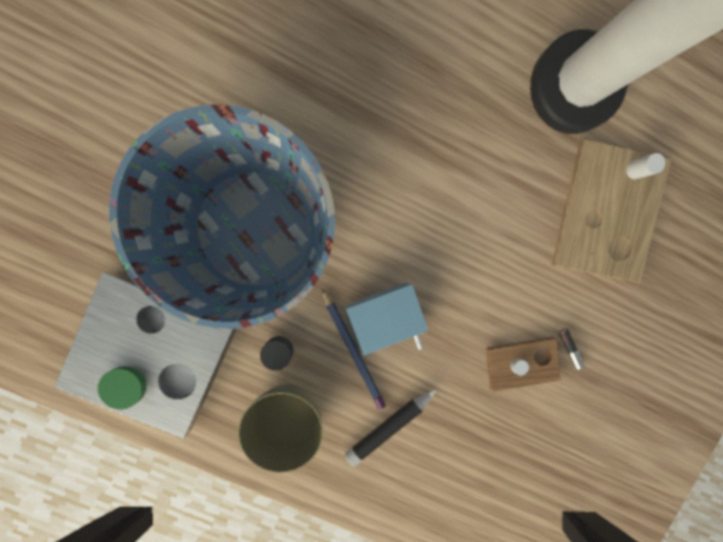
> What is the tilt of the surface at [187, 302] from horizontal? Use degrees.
84 deg.
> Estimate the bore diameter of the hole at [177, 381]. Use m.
0.035 m.
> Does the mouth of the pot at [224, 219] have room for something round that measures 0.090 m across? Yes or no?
Yes.
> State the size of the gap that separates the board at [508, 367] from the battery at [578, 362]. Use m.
0.006 m.
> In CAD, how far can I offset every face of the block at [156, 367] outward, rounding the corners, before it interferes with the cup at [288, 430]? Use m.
0.045 m.
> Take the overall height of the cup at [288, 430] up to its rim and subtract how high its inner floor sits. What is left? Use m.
0.050 m.
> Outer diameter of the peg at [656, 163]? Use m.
0.018 m.
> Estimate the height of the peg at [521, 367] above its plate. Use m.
0.010 m.
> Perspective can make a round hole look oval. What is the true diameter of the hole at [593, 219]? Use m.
0.018 m.
